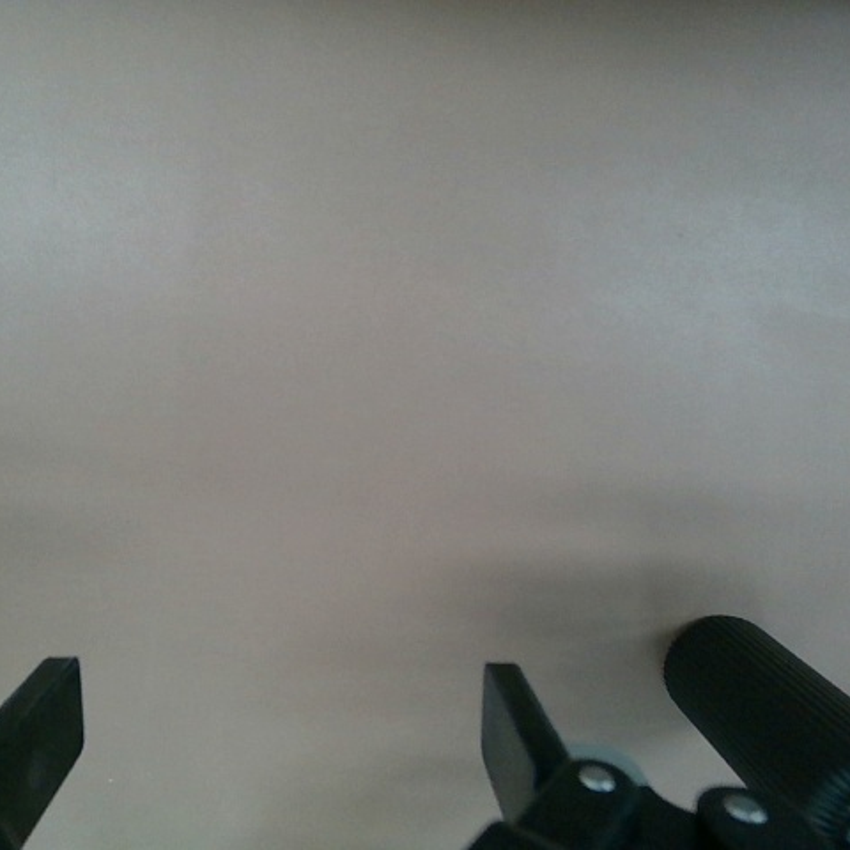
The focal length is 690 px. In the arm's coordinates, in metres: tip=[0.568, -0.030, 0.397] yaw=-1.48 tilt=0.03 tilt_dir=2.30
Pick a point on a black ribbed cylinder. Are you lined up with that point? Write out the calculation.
Black ribbed cylinder: at (792, 734)
Spot straight below the gripper: (328, 436)
Error right in the image ≈ 0.297 m
Error up in the image ≈ -0.174 m
Image right, in the arm's axes = (cos(yaw), sin(yaw)) = (cos(-1.48), sin(-1.48)) = (0.091, -0.996)
Image up, in the arm's axes = (-sin(yaw), cos(yaw)) = (0.996, 0.091)
Move = error right × image right + error up × image up = 0.297 × (0.091, -0.996) + (-0.174) × (0.996, 0.091) = (-0.146, -0.312) m
Target = tip + move = (0.568, -0.030) + (-0.146, -0.312) = (0.422, -0.342) m
Distance to move = √((-0.146)² + (-0.312)²) = 0.344 m
Lined up (within 0.02 m)? 0.344 ≥ 0.02, so no
